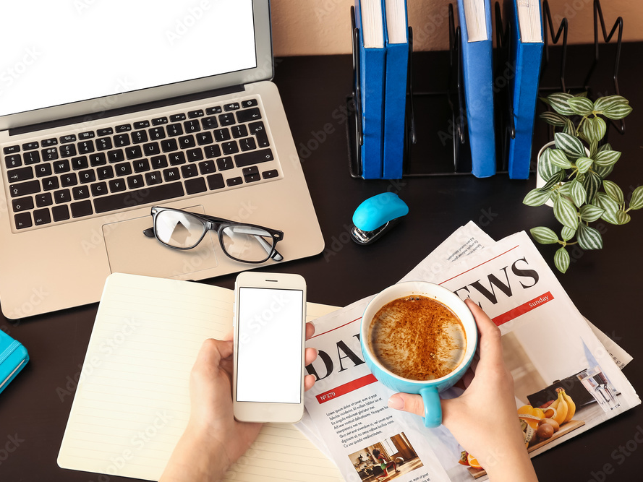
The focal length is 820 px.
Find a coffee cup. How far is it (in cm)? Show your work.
Pixel: (419, 340)
Opposite edges: (400, 282), (440, 423)
Apparent size = √((440 − 400)² + (423 − 282)²) = 147 px
Actual size ≈ 12.9 cm
Distance = focal length × actual size / apparent size = 820 × 12.9 / 147 = 72.0 cm
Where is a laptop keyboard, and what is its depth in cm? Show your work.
Pixel: (137, 163)
Opposite edges: (9, 187), (267, 137)
Apparent size = √((267 − 9)² + (187 − 137)²) = 263 px
Actual size ≈ 27.3 cm
Distance = focal length × actual size / apparent size = 820 × 27.3 / 263 = 85.1 cm
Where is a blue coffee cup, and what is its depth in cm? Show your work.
Pixel: (410, 384)
Opposite edges: (410, 281), (432, 425)
Apparent size = √((432 − 410)² + (425 − 281)²) = 146 px
Actual size ≈ 12.7 cm
Distance = focal length × actual size / apparent size = 820 × 12.7 / 146 = 71.3 cm
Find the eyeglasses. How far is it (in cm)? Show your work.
Pixel: (226, 229)
Opposite edges: (153, 222), (282, 256)
Apparent size = √((282 − 153)² + (256 − 222)²) = 133 px
Actual size ≈ 13.2 cm
Distance = focal length × actual size / apparent size = 820 × 13.2 / 133 = 81.4 cm
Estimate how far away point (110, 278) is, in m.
0.80
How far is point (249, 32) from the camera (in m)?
0.84
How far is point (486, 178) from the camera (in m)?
0.86
